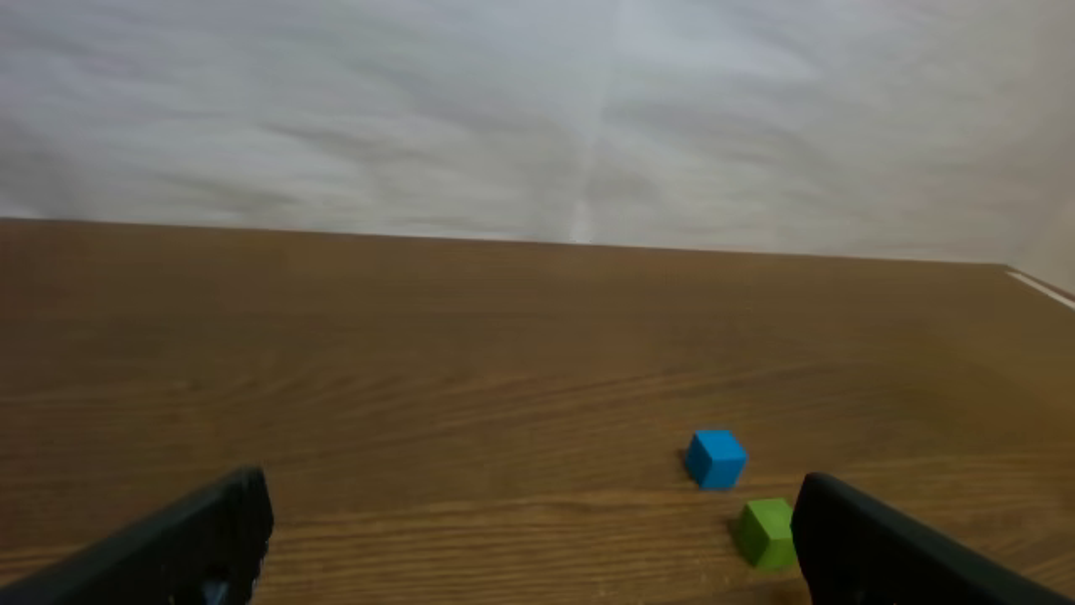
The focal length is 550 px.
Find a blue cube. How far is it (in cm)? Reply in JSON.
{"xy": [716, 457], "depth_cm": 34.6}
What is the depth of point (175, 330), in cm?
41.6
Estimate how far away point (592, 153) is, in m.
0.637
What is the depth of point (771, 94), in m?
0.650
